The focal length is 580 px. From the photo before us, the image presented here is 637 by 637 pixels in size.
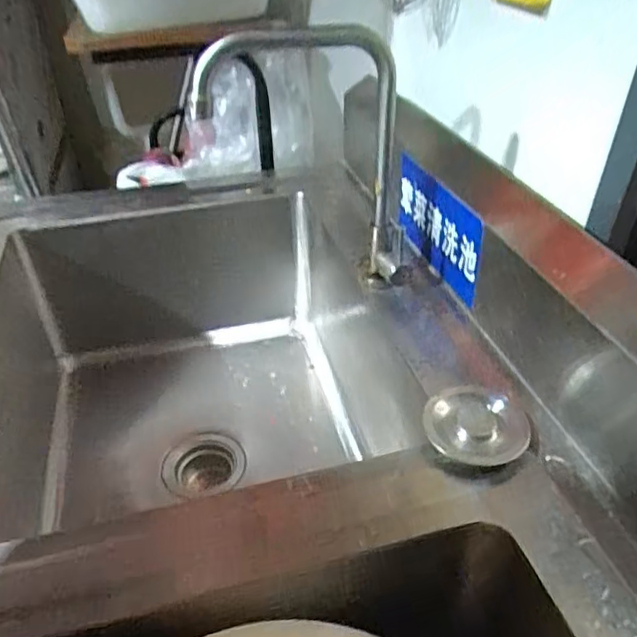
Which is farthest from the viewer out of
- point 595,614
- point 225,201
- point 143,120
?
point 143,120

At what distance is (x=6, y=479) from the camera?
93.1 centimetres

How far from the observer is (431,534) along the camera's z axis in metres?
0.410

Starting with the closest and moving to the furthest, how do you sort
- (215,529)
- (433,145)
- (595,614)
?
(595,614), (215,529), (433,145)

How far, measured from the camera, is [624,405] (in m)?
0.483

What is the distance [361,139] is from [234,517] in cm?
65.0

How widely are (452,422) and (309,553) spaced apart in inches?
6.58

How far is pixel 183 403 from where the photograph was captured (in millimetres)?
926

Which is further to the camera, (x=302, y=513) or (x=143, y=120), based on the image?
(x=143, y=120)

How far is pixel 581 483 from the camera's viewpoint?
0.435 m

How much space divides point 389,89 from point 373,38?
51 mm

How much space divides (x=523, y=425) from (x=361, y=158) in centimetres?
58.7

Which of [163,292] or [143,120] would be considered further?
[143,120]

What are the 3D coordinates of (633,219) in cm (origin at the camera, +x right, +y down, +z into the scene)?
(28.4, -8.9, 52.0)

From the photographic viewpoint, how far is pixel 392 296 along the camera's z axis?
671 millimetres

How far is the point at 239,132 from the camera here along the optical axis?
34.41 inches

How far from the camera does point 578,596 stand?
37.4cm

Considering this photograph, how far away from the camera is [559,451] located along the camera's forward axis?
17.90 inches

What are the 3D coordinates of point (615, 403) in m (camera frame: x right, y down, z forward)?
(0.251, 0.072, 0.488)

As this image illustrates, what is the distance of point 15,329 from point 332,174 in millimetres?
533

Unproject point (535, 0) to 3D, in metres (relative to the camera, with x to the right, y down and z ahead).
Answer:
(0.204, -0.299, 0.542)

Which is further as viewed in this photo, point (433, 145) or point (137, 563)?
point (433, 145)

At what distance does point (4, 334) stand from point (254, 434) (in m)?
0.407
